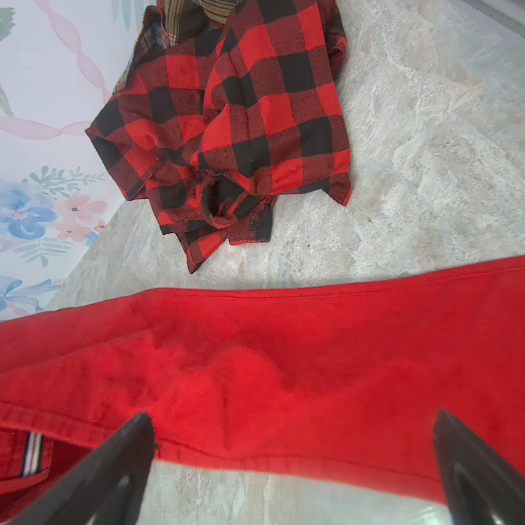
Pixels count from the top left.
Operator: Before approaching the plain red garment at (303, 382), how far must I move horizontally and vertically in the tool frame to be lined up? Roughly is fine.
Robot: right by 1 cm / down by 15 cm
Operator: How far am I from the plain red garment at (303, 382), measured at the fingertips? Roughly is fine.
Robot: 22 cm
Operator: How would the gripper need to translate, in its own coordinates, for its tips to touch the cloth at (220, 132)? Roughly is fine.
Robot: left by 8 cm / up by 6 cm / forward by 29 cm
